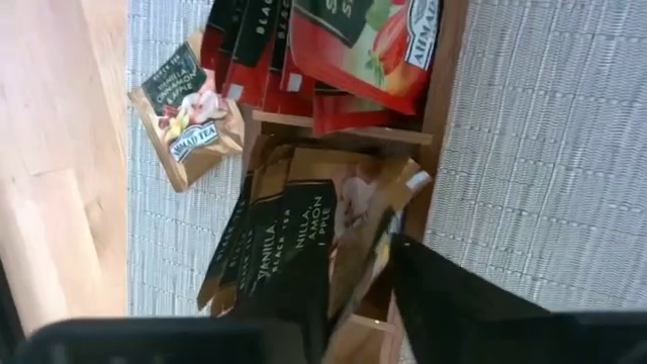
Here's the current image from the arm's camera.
Prompt: I need to point straight at the brown sachet at pixel (353, 218). How much left/right, how much up/down, in m? Roughly is fine. Just the number. Use signs: + is right and up.
Response: (+0.00, +0.01)

